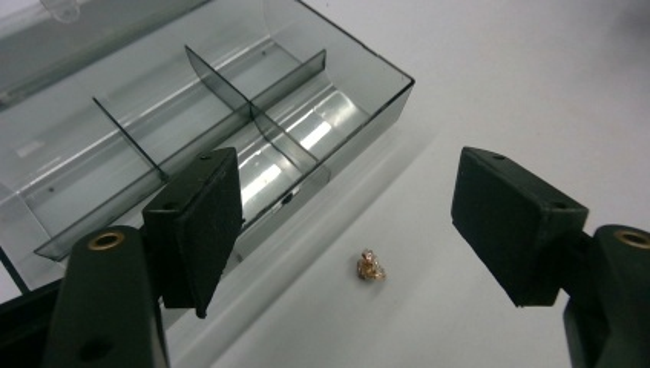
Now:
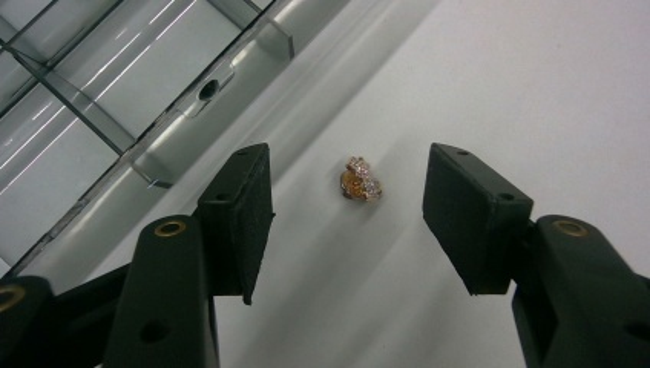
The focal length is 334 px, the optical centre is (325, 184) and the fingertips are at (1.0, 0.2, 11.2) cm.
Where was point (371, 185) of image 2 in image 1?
[379, 269]
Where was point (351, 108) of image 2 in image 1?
[364, 217]
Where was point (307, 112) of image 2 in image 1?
[333, 219]
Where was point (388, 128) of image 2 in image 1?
[389, 232]
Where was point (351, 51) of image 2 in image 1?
[364, 181]
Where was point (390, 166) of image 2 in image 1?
[391, 260]
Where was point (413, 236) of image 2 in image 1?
[410, 312]
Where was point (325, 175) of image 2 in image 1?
[345, 263]
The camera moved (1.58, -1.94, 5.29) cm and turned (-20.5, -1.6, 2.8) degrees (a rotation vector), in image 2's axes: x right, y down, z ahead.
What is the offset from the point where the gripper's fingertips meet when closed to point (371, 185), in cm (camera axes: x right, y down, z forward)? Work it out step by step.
Match in image 1: (379, 269)
Lens distortion: small
Corrected for the turn = (379, 269) rotated by (20.5, 1.6, -2.8) degrees = (388, 145)
Disparity in y = 145 − 185 = -40 px
Pixels from centre = 145 − 184 = -39 px
Depth = (focal length × move down − pixels from centre × move ahead) / disparity = (334 × (-1.94) − (-39) × 5.29) / (-40) = (-647.96 − (-206.31)) / (-40) = -441.65 / (-40) = 11.0 cm
Right of the camera = (x − centre x) × depth / focal length = (371 − 325) × 11.0 / 334 = 1.5 cm
Down from the camera = (y − centre y) × depth / focal length = (185 − 184) × 11.0 / 334 = 0.0 cm
From the fingertips = (right, down, depth) − fingertips = (1.5, 0.0, 11.0) − (1.0, 0.2, 11.2) = (0.5, -0.2, -0.2) cm
Between the fingers? yes
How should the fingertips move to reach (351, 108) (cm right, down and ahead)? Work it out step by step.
Match in image 1: (364, 217)
Lens distortion: small
Corrected for the turn = (364, 217) rotated by (20.5, 1.6, -2.8) degrees = (374, 93)
Disparity in x = 374 − 351 = 23 px
Pixels from centre = 374 − 325 = 49 px
Depth = (focal length × move right − pixels from centre × move ahead) / disparity = (334 × 1.58 − 49 × 5.29) / 23 = (527.72 − 259.21) / 23 = 268.51 / 23 = 11.7 cm
Right of the camera = (x − centre x) × depth / focal length = (351 − 325) × 11.7 / 334 = 0.9 cm
Down from the camera = (y − centre y) × depth / focal length = (108 − 184) × 11.7 / 334 = -2.7 cm
From the fingertips = (right, down, depth) − fingertips = (0.9, -2.7, 11.7) − (1.0, 0.2, 11.2) = (-0.1, -2.9, 0.5) cm
Between the fingers? no
